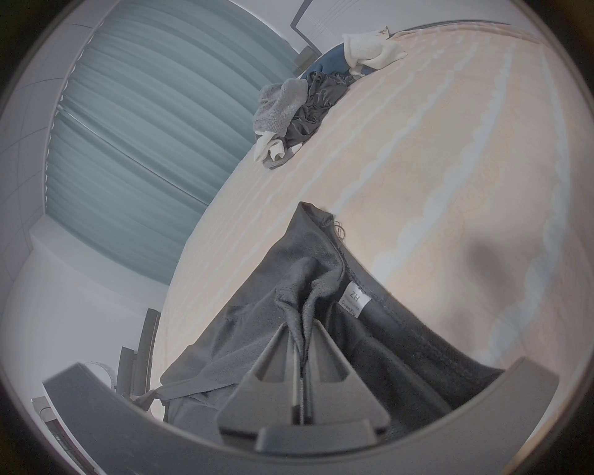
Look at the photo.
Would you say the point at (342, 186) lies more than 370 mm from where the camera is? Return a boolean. False
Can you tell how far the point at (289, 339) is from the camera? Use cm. Approximately 7 cm.
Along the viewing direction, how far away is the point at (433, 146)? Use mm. It's 100 mm away.
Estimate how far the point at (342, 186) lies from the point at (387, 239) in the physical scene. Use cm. It's about 8 cm.
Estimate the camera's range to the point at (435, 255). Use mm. 75 mm or so.
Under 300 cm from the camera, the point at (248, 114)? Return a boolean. True
